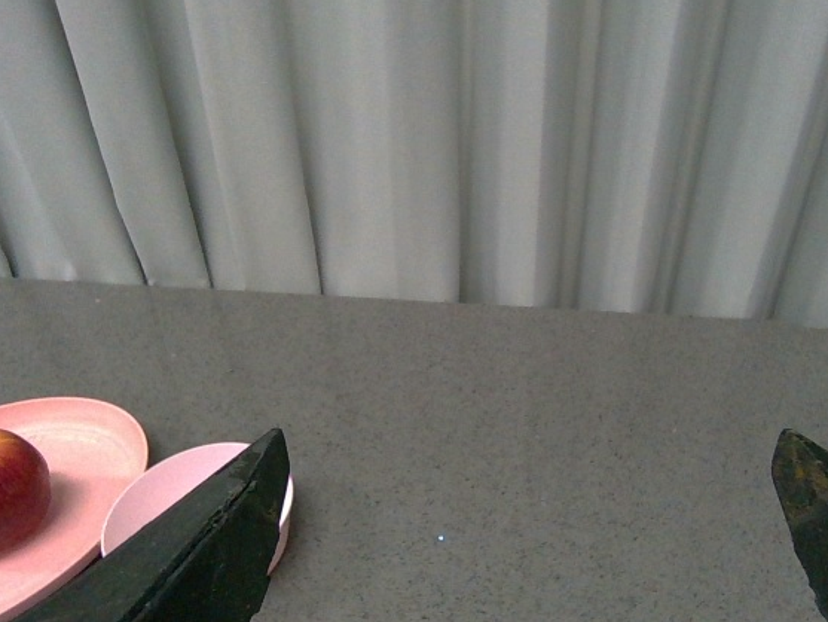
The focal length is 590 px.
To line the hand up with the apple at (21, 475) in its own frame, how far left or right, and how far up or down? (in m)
0.319 meters left, 0.232 meters down.

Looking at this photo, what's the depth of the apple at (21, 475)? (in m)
About 0.405 meters.

